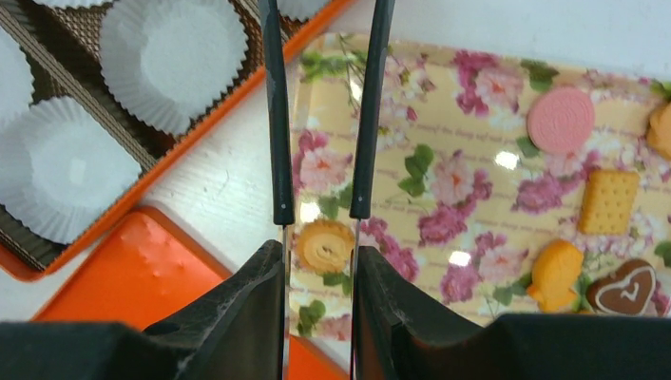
Give me the depth of the floral tray at x=460, y=175.
A) 57 centimetres
B) 29 centimetres

B

Camera distance of the square cracker at x=609, y=202?
A) 29 centimetres
B) 15 centimetres

A

Say which is nearer to the lens: the surface at x=201, y=103 or the brown heart at x=626, y=294.
A) the brown heart at x=626, y=294
B) the surface at x=201, y=103

B

